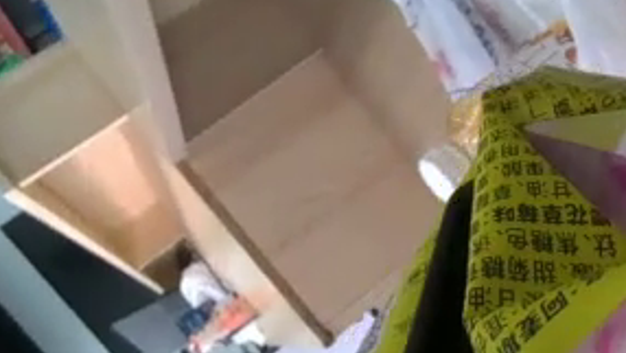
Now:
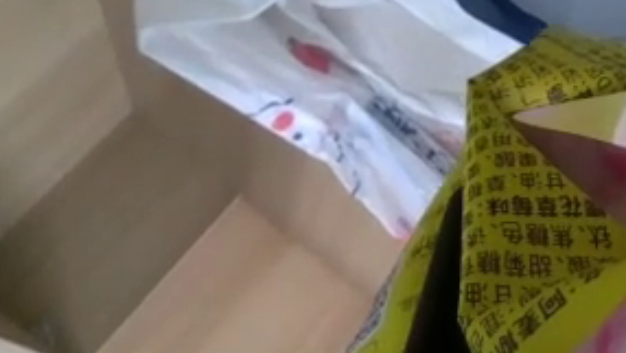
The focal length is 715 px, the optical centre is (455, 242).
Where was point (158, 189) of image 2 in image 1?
[260, 31]
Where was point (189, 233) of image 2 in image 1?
[276, 69]
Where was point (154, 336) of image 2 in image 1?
[236, 139]
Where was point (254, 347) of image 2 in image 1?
[307, 167]
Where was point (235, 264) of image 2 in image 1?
[305, 102]
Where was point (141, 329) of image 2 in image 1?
[228, 132]
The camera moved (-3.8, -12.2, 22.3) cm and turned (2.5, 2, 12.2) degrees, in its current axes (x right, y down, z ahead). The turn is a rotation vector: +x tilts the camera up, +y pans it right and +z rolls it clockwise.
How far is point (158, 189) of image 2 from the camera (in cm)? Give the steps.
In image 1: (260, 31)
Lens distortion: small
Corrected for the turn = (260, 31) rotated by (-2.5, -2, -12.2) degrees = (198, 111)
Disparity in y = 111 − 189 = -78 px
Pixels from centre = 111 − 242 = -131 px
Depth = (focal length × move down − pixels from centre × move ahead) / disparity = (715 × (-12.2) − (-131) × 22.3) / (-78) = (-8723 − (-2921.3)) / (-78) = -5801.7 / (-78) = 74.4 cm
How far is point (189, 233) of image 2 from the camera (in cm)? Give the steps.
In image 1: (276, 69)
Lens distortion: small
Corrected for the turn = (276, 69) rotated by (-2.5, -2, -12.2) degrees = (222, 144)
Disparity in y = 144 − 233 = -89 px
Pixels from centre = 144 − 242 = -98 px
Depth = (focal length × move down − pixels from centre × move ahead) / disparity = (715 × (-12.2) − (-98) × 22.3) / (-89) = (-8723 − (-2185.4)) / (-89) = -6537.6 / (-89) = 73.5 cm
